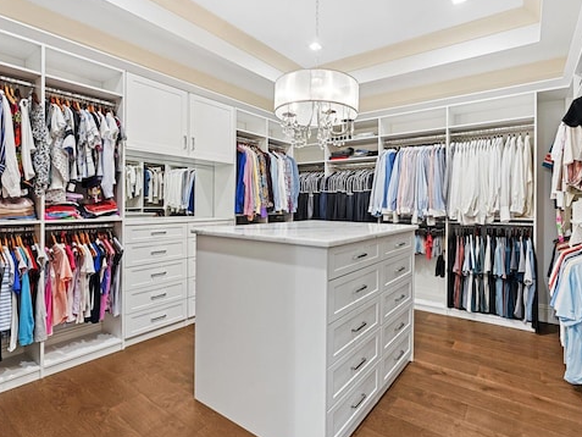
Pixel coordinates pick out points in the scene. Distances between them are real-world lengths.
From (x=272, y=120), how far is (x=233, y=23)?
4.52 ft

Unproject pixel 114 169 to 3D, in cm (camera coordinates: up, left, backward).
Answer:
(42, 145, -289)

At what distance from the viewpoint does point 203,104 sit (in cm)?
355

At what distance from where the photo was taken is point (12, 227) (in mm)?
2556

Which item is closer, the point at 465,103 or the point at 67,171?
the point at 67,171

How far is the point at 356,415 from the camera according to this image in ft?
5.96

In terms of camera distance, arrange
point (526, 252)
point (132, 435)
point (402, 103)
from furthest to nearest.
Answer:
point (402, 103), point (526, 252), point (132, 435)

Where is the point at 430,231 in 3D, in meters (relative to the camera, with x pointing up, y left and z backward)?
(-0.14, -1.63, -3.82)

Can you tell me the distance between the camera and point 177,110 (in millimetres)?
3328

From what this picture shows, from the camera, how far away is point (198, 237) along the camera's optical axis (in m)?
2.07

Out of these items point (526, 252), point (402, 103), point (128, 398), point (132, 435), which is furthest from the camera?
point (402, 103)

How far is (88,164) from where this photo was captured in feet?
8.89

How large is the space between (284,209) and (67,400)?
2.81 metres

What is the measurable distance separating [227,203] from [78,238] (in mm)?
1527

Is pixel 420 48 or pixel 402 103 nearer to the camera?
pixel 420 48

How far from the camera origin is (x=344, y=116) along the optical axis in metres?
2.57

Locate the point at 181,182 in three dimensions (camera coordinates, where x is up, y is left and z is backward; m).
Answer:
(0.40, 1.18, -3.74)

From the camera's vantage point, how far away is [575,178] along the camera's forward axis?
2286mm

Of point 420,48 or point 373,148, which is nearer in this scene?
point 420,48

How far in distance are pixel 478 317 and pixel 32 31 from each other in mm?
4527

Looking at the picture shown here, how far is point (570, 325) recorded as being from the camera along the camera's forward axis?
2070mm

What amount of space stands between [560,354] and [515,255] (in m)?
0.93

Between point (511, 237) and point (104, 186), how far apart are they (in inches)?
151
